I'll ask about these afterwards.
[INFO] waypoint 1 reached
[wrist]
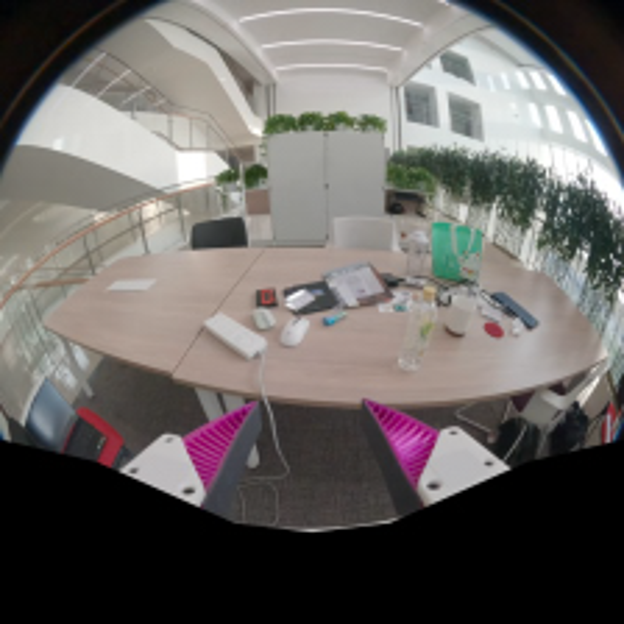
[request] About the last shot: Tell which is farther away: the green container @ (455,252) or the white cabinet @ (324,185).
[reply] white cabinet
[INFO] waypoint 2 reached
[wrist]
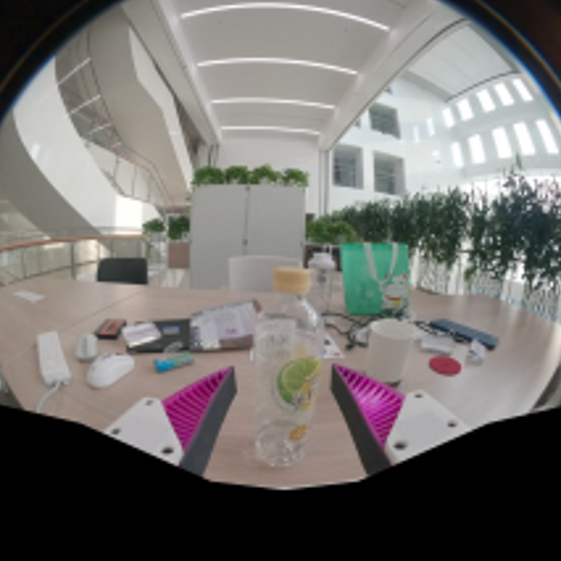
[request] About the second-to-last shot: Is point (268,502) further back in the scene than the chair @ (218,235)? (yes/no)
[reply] No
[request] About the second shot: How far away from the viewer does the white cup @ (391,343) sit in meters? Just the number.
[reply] 0.34
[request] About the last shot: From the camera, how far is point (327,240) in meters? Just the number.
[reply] 3.20
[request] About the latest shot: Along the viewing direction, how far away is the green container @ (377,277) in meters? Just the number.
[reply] 0.74
